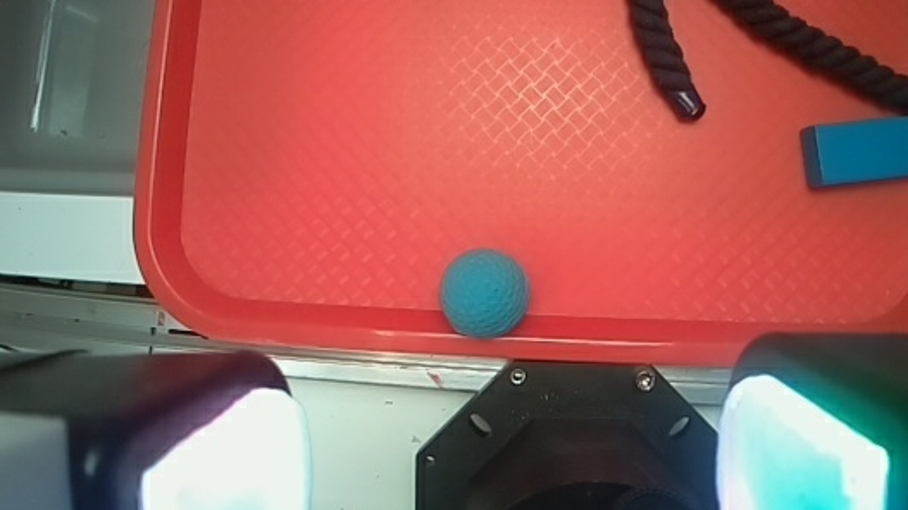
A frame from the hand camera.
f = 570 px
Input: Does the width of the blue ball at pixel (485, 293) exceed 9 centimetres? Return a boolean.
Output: false
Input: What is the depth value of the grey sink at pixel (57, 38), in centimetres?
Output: 29.4 centimetres
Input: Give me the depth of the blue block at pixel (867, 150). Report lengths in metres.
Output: 0.266 metres
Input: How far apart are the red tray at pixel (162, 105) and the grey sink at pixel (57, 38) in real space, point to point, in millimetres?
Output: 88 millimetres
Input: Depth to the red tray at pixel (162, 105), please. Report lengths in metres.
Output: 0.273 metres
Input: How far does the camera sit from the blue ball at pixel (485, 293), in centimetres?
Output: 25.0 centimetres
